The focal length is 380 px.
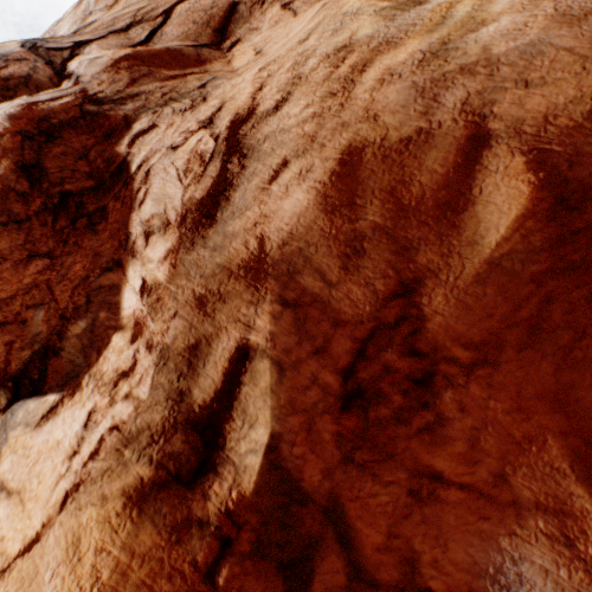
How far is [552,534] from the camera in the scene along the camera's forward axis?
13.0ft

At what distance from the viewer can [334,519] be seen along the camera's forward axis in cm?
423

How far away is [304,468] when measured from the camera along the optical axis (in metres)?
4.29

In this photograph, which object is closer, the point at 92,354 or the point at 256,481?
the point at 256,481

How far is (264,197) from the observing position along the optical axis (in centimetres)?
474

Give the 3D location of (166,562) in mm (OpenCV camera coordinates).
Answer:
(-1320, 2662, 3916)

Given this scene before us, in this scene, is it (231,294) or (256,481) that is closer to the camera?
(256,481)

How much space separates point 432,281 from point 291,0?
8.23 m

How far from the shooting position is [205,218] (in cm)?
503

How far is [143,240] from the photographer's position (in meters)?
5.45

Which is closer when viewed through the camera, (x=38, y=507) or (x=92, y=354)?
(x=38, y=507)

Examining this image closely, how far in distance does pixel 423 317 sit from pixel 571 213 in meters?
1.69

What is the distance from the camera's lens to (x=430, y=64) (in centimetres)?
447

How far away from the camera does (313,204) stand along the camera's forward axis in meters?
4.46

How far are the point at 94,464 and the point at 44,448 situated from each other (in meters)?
0.98

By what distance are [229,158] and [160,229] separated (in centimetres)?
141

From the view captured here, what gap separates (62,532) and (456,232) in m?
5.28

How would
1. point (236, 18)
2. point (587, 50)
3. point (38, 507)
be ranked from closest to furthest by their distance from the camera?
point (587, 50) < point (38, 507) < point (236, 18)

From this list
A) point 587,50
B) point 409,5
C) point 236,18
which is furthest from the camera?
point 236,18

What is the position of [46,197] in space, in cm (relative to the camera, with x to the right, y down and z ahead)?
(-437, -174, 617)

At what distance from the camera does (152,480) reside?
168 inches

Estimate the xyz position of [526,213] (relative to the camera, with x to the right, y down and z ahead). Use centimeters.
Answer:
(226, -83, 390)

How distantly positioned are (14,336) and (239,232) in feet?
15.0
